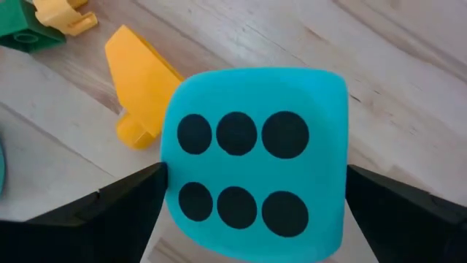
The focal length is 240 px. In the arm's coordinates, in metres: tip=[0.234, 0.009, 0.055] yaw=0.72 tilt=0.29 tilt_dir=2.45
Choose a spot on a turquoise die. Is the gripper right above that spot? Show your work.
Turquoise die: at (252, 164)
Where the gripper would land: (256, 172)
Gap right in the picture ~ -0.002 m
Gap up in the picture ~ 0.007 m
Picture right, in the arm's axes = (cos(yaw), sin(yaw)) = (cos(0.72), sin(0.72)) = (0.752, 0.659)
Picture up, in the arm's axes = (-sin(yaw), cos(yaw)) = (-0.659, 0.752)
Move = gap right * picture right + gap up * picture up = -0.002 * (0.752, 0.659) + 0.007 * (-0.659, 0.752) = (-0.006, 0.004) m
Target = tip + move = (0.234, 0.009) + (-0.006, 0.004) = (0.228, 0.013) m
Length of the move = sqrt((-0.006)**2 + 0.004**2) = 0.007 m
Lined up (within 0.02 m)? 0.007 < 0.02, so yes
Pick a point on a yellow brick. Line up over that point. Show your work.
Yellow brick: at (142, 80)
Where the gripper would land: (256, 172)
Gap right in the picture ~ -0.068 m
Gap up in the picture ~ 0.047 m
Picture right, in the arm's axes = (cos(yaw), sin(yaw)) = (cos(0.72), sin(0.72)) = (0.752, 0.659)
Picture up, in the arm's axes = (-sin(yaw), cos(yaw)) = (-0.659, 0.752)
Move = gap right * picture right + gap up * picture up = -0.068 * (0.752, 0.659) + 0.047 * (-0.659, 0.752) = (-0.082, -0.009) m
Target = tip + move = (0.234, 0.009) + (-0.082, -0.009) = (0.152, 0.000) m
Length of the move = sqrt((-0.082)**2 + (-0.009)**2) = 0.082 m
Lined up already (within 0.02 m)? 0.082 >= 0.02, so no
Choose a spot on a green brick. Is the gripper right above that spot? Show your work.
Green brick: at (25, 33)
Where the gripper would land: (256, 172)
Gap right in the picture ~ -0.149 m
Gap up in the picture ~ 0.079 m
Picture right, in the arm's axes = (cos(yaw), sin(yaw)) = (cos(0.72), sin(0.72)) = (0.752, 0.659)
Picture up, in the arm's axes = (-sin(yaw), cos(yaw)) = (-0.659, 0.752)
Move = gap right * picture right + gap up * picture up = -0.149 * (0.752, 0.659) + 0.079 * (-0.659, 0.752) = (-0.164, -0.039) m
Target = tip + move = (0.234, 0.009) + (-0.164, -0.039) = (0.070, -0.030) m
Length of the move = sqrt((-0.164)**2 + (-0.039)**2) = 0.169 m
Lined up (within 0.02 m)? 0.169 >= 0.02, so no
